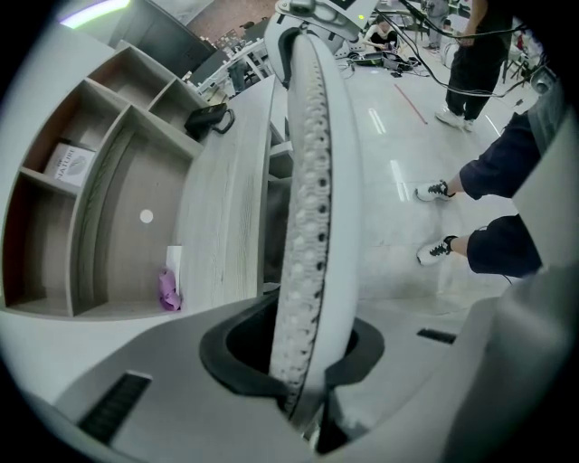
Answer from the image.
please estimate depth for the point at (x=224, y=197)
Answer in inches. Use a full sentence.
The point at (x=224, y=197) sits 13.0 in from the camera.
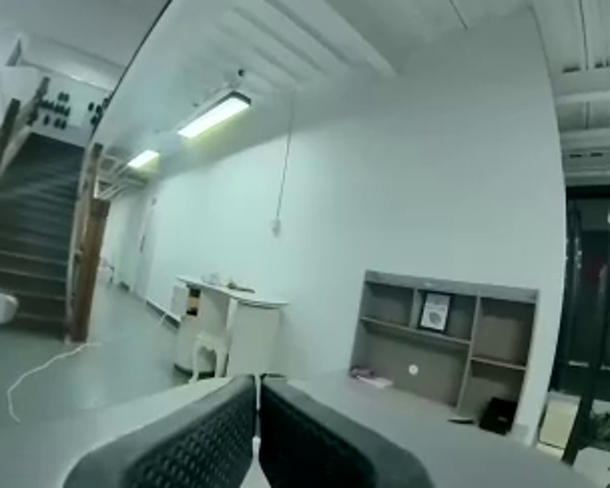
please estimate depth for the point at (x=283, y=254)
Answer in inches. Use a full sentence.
The point at (x=283, y=254) sits 96.8 in from the camera.
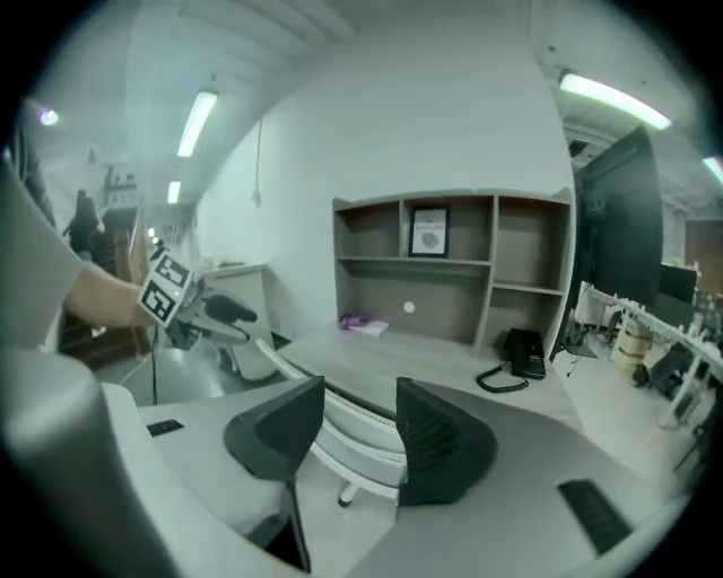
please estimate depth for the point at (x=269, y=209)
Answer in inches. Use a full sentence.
The point at (x=269, y=209) sits 47.1 in from the camera.
